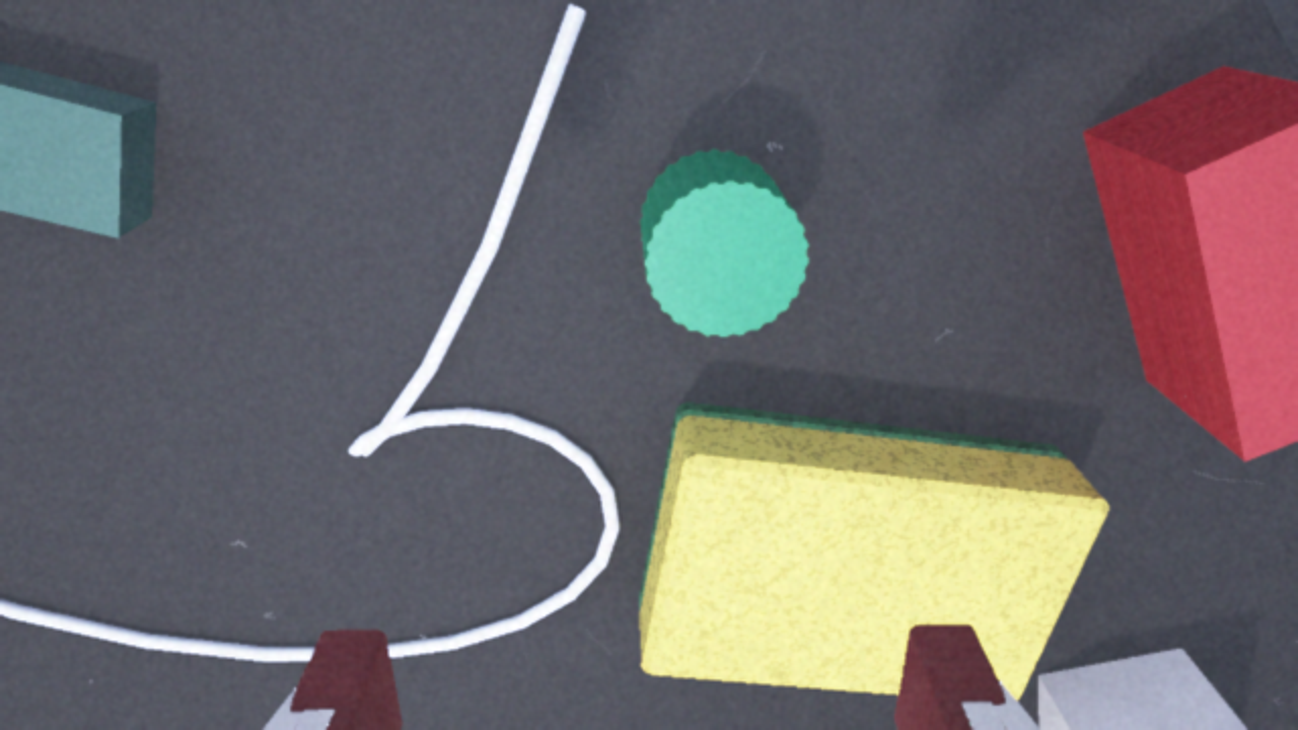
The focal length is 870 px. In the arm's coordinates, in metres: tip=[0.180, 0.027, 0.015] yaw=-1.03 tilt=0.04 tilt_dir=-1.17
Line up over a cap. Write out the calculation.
Cap: at (720, 244)
Where the gripper would land: (627, 327)
Gap right in the image ≈ 0.019 m
Gap up in the image ≈ 0.031 m
Image right, in the arm's axes = (cos(yaw), sin(yaw)) = (cos(-1.03), sin(-1.03)) = (0.515, -0.857)
Image up, in the arm's axes = (-sin(yaw), cos(yaw)) = (0.857, 0.515)
Move = gap right × image right + gap up × image up = 0.019 × (0.515, -0.857) + 0.031 × (0.857, 0.515) = (0.036, 0.000) m
Goal = tip + move = (0.180, 0.027) + (0.036, 0.000) = (0.216, 0.027) m
Distance to move = √(0.036² + 0.000²) = 0.036 m
Lined up before moving (within 0.02 m)? 0.036 ≥ 0.02, so no
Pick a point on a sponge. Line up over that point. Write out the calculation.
Sponge: at (852, 548)
Where the gripper would land: (627, 327)
Gap right in the image ≈ 0.054 m
Gap up in the image ≈ -0.048 m
Image right, in the arm's axes = (cos(yaw), sin(yaw)) = (cos(-1.03), sin(-1.03)) = (0.515, -0.857)
Image up, in the arm's axes = (-sin(yaw), cos(yaw)) = (0.857, 0.515)
Move = gap right × image right + gap up × image up = 0.054 × (0.515, -0.857) + (-0.048) × (0.857, 0.515) = (-0.013, -0.071) m
Goal = tip + move = (0.180, 0.027) + (-0.013, -0.071) = (0.167, -0.044) m
Distance to move = √((-0.013)² + (-0.071)²) = 0.072 m
Lined up before moving (within 0.02 m)? 0.072 ≥ 0.02, so no
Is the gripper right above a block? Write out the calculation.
Block: at (1211, 248)
Where the gripper would land: (627, 327)
Gap right in the image ≈ 0.114 m
Gap up in the image ≈ 0.032 m
Image right, in the arm's axes = (cos(yaw), sin(yaw)) = (cos(-1.03), sin(-1.03)) = (0.515, -0.857)
Image up, in the arm's axes = (-sin(yaw), cos(yaw)) = (0.857, 0.515)
Move = gap right × image right + gap up × image up = 0.114 × (0.515, -0.857) + 0.032 × (0.857, 0.515) = (0.086, -0.081) m
Goal = tip + move = (0.180, 0.027) + (0.086, -0.081) = (0.266, -0.054) m
Distance to move = √(0.086² + (-0.081)²) = 0.118 m
Lined up (within 0.02 m)? 0.118 ≥ 0.02, so no
